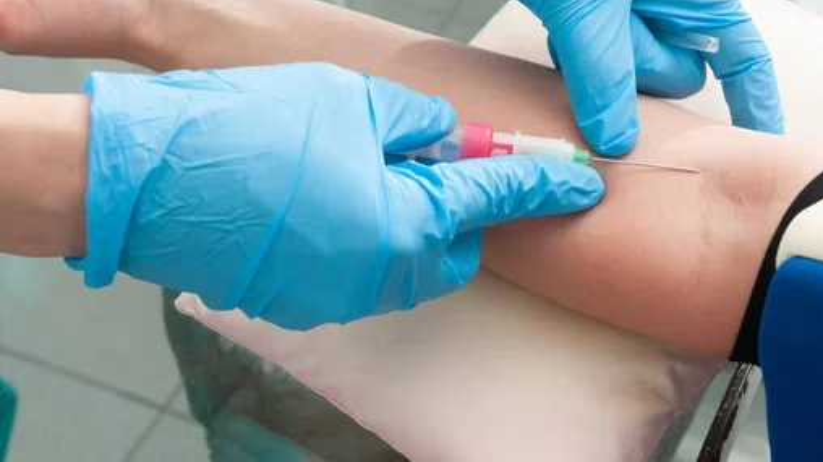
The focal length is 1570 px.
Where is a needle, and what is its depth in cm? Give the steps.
Pixel: (645, 164)
Opposite edges: (592, 158), (700, 172)
Apparent span = sqrt((700 - 592)**2 + (172 - 158)**2) = 109 px
Physical span ~ 4.0 cm
Depth = focal length * physical span / apparent span = 1570 * 4.0 / 109 = 57.6 cm
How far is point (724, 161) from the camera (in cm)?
56.4
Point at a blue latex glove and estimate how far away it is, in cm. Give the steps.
Pixel: (295, 190)
Opposite edges: (91, 175), (592, 205)
Apparent span = sqrt((592 - 91)**2 + (205 - 175)**2) = 502 px
Physical span ~ 16.4 cm
Depth = focal length * physical span / apparent span = 1570 * 16.4 / 502 = 51.3 cm
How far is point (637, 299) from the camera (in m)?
0.554
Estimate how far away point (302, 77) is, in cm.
53.4
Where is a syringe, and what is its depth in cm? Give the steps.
Pixel: (515, 146)
Opposite edges: (409, 153), (697, 169)
Apparent span = sqrt((697 - 409)**2 + (169 - 153)**2) = 288 px
Physical span ~ 10.4 cm
Depth = focal length * physical span / apparent span = 1570 * 10.4 / 288 = 56.7 cm
